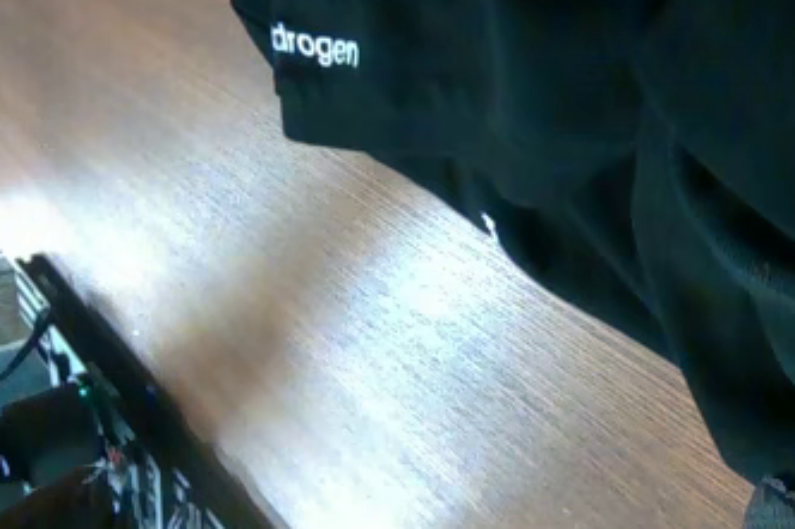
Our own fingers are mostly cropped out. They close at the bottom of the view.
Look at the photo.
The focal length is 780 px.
Say how far the tool tip is from the black garment near (777, 37). Reply in plain English. I'd put it at 106 millimetres.
